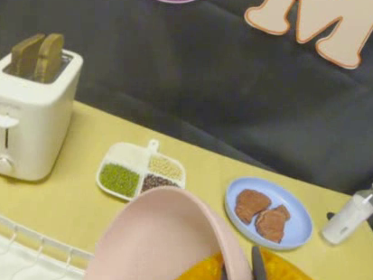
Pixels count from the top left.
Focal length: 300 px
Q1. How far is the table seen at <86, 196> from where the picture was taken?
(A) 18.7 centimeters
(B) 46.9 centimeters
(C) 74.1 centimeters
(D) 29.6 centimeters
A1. B

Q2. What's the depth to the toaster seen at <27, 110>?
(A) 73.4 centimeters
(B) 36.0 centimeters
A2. B

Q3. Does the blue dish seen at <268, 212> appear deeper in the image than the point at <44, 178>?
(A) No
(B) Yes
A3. B

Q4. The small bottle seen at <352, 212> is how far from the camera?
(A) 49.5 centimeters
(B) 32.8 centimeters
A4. A

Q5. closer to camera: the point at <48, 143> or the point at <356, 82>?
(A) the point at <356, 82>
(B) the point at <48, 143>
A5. B

